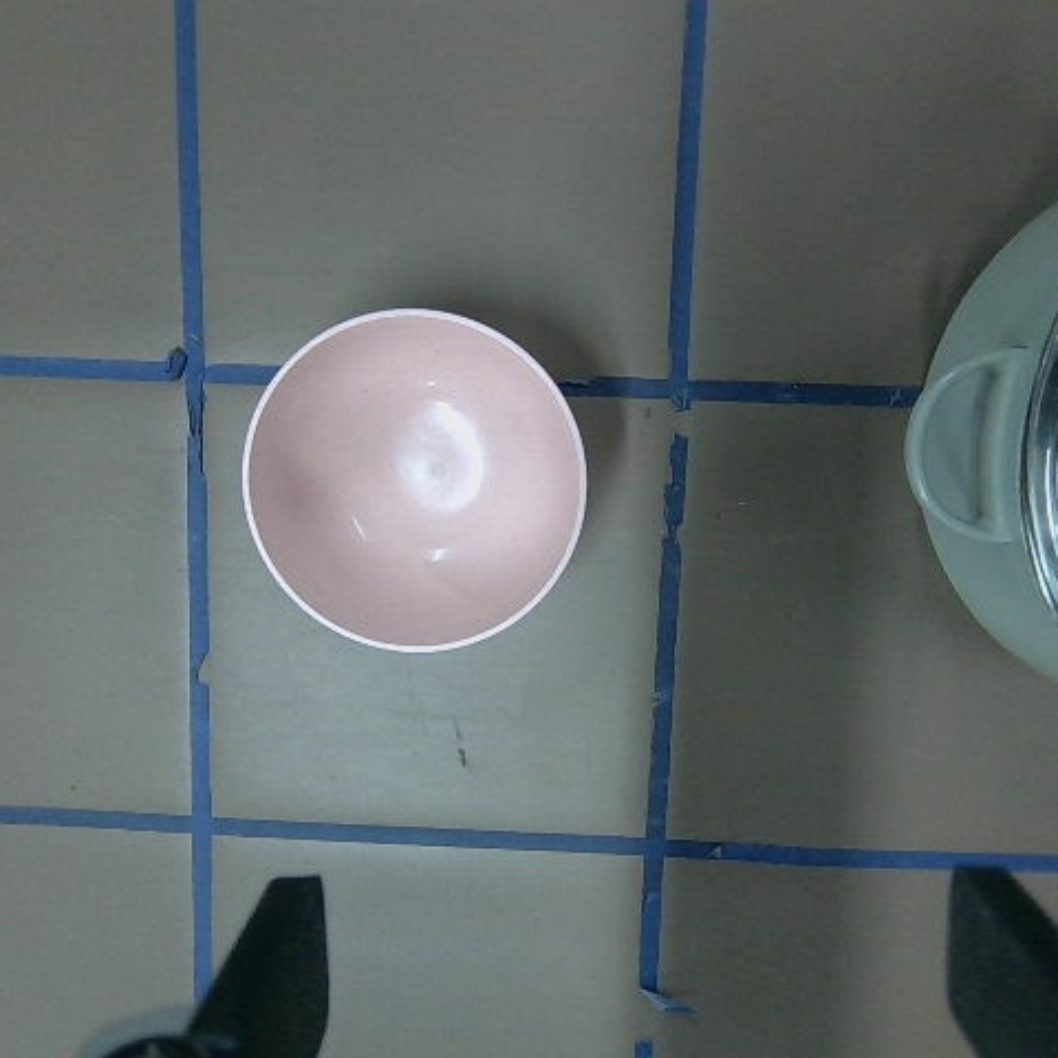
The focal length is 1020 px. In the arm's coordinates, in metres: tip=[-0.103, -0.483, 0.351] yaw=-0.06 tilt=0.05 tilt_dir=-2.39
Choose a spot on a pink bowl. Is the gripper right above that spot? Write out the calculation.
Pink bowl: at (415, 483)
Where the gripper would land: (601, 544)
Gap right in the image ≈ -0.092 m
Gap up in the image ≈ 0.033 m
Image right, in the arm's axes = (cos(yaw), sin(yaw)) = (cos(-0.06), sin(-0.06)) = (0.998, -0.060)
Image up, in the arm's axes = (-sin(yaw), cos(yaw)) = (0.060, 0.998)
Move = gap right × image right + gap up × image up = -0.092 × (0.998, -0.060) + 0.033 × (0.060, 0.998) = (-0.090, 0.038) m
New position = tip + move = (-0.103, -0.483) + (-0.090, 0.038) = (-0.193, -0.445) m
Length of the move = √((-0.090)² + 0.038²) = 0.098 m
Lined up (within 0.02 m)? 0.098 ≥ 0.02, so no
